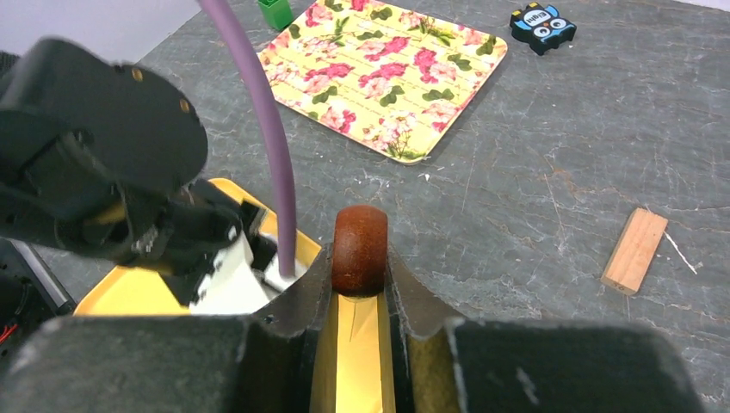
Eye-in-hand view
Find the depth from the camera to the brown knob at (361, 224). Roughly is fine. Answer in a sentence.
Looking through the camera, the brown knob at (361, 224) is about 109 millimeters away.

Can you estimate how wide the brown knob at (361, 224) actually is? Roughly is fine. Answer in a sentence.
The physical width of the brown knob at (361, 224) comes out to 16 millimeters.

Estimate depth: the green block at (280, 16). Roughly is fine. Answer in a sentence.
The camera sees the green block at (280, 16) at a depth of 543 millimeters.

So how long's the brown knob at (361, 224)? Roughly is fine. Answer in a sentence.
Taking its longest dimension, the brown knob at (361, 224) measures about 27 millimeters.

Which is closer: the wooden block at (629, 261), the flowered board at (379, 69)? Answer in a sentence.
In this photo, of the wooden block at (629, 261) and the flowered board at (379, 69), the one closer to the camera is the wooden block.

